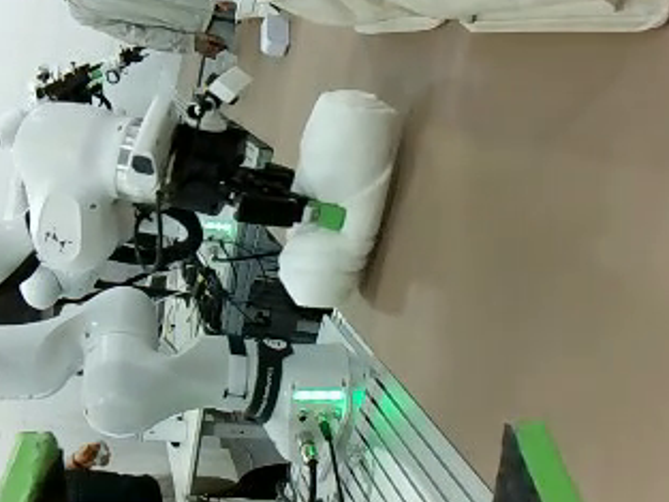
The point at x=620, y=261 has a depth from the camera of 0.434 m.
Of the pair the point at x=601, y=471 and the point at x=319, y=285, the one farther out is the point at x=319, y=285.
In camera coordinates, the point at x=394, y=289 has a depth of 0.732 m.
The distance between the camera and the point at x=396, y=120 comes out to 0.769 m.
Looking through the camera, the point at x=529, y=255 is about 0.528 m away.
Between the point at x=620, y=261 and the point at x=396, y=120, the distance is 0.377 m.
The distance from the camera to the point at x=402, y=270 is 0.719 m.
